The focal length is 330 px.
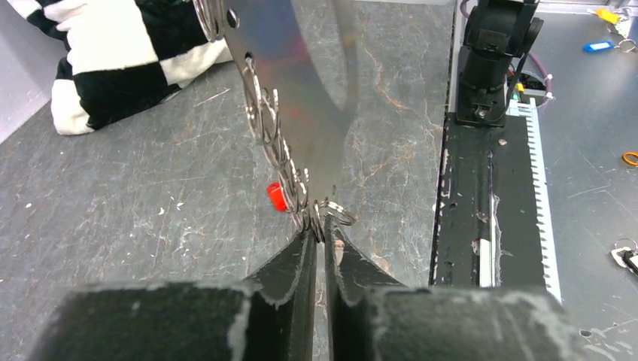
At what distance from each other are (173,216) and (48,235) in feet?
0.548

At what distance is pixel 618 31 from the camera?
0.583 meters

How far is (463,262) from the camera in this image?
14.28 inches

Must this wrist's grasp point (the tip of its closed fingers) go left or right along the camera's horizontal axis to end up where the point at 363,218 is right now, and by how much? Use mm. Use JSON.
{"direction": "right", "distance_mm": 51}

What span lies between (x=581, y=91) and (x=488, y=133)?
186 mm

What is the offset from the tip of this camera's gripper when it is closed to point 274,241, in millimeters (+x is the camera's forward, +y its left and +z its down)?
(247, 58, 55)

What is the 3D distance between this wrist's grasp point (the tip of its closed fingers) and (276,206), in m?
0.280

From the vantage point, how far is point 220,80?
59.5 centimetres

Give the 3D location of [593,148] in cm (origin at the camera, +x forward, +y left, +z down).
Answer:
(43.9, -36.8, -4.5)

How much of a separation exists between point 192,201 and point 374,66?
385mm

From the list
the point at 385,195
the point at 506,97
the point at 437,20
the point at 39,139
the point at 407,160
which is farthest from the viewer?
the point at 437,20

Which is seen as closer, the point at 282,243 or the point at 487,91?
the point at 282,243

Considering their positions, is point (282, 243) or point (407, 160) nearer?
point (282, 243)

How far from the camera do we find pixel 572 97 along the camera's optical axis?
1.638ft

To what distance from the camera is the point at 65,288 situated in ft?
1.248

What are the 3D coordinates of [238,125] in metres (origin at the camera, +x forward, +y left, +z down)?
(0.521, 0.138, -0.090)

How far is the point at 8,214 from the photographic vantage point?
450mm

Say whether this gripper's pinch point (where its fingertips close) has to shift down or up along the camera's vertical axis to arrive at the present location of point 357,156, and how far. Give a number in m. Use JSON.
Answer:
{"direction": "up", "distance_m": 0.054}

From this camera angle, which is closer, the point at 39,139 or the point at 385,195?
the point at 385,195

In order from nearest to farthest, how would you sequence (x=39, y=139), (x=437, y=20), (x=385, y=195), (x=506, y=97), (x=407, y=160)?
(x=385, y=195) < (x=407, y=160) < (x=506, y=97) < (x=39, y=139) < (x=437, y=20)

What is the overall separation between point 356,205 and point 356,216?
1.5 cm

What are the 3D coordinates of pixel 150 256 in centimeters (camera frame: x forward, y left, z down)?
(39.7, 21.4, 9.2)

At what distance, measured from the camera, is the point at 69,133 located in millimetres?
528

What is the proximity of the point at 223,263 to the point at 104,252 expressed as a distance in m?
0.158

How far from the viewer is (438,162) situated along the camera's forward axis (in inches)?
17.66

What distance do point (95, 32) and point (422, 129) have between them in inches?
19.82

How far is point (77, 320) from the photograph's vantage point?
0.103ft
